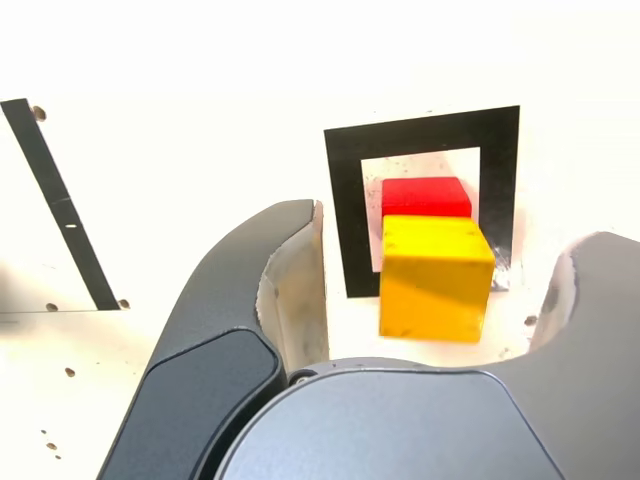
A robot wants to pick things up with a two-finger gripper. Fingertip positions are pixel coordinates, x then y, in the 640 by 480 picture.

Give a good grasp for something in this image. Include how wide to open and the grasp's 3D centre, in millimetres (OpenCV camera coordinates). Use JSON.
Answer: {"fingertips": [[356, 253], [498, 261]], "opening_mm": 62, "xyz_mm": [49, 8, 175]}

